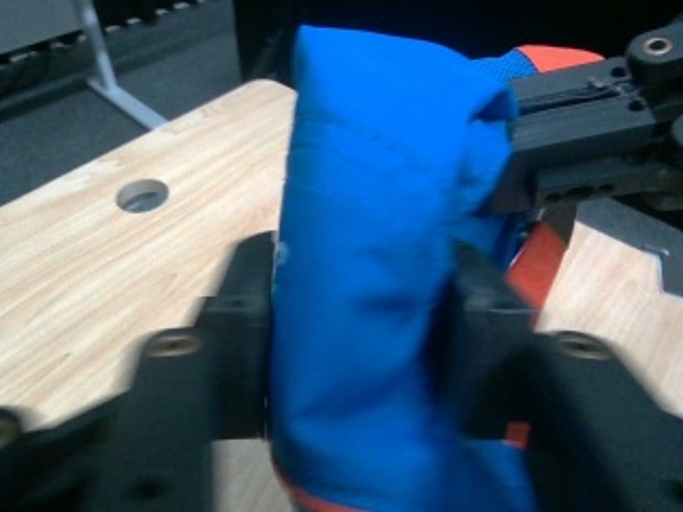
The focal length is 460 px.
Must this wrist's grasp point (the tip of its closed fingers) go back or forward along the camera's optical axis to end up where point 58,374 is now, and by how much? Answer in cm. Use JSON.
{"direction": "forward", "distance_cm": 19.5}

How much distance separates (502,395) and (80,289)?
36.6cm

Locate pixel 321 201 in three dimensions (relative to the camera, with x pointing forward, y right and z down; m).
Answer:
(0.090, -0.004, -0.011)

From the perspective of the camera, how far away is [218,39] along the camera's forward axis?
2.038 metres

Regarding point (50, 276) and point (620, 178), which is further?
point (50, 276)

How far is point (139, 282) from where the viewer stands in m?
0.367

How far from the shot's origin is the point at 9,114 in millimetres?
1572

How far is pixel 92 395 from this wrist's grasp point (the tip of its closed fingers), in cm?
26.6

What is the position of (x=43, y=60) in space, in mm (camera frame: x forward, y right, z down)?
(1809, -1224, -805)

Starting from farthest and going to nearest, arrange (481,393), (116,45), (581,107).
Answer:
(116,45), (581,107), (481,393)

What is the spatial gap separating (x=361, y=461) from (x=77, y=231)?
15.57 inches

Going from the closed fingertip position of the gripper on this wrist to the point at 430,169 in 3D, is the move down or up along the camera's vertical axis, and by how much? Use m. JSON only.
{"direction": "up", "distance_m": 0.025}

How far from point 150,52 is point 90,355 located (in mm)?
1970

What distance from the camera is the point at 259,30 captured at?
143.3cm

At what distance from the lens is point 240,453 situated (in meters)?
0.284

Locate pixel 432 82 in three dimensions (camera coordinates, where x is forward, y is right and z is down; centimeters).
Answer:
(9.8, 1.9, -3.6)

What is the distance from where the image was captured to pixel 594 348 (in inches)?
2.82

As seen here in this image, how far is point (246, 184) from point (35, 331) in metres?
0.225

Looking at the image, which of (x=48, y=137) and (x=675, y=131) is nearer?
(x=675, y=131)

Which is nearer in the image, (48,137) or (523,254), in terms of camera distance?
(523,254)

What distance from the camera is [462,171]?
99 millimetres

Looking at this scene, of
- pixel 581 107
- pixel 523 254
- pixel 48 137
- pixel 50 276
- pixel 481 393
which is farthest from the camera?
pixel 48 137

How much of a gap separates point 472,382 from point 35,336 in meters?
0.353

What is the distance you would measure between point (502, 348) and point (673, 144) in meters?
0.055

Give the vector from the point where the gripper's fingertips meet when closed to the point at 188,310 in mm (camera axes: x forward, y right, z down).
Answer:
(236, -119, 34)

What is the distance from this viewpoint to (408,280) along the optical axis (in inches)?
3.74

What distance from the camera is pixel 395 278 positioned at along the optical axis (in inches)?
3.69
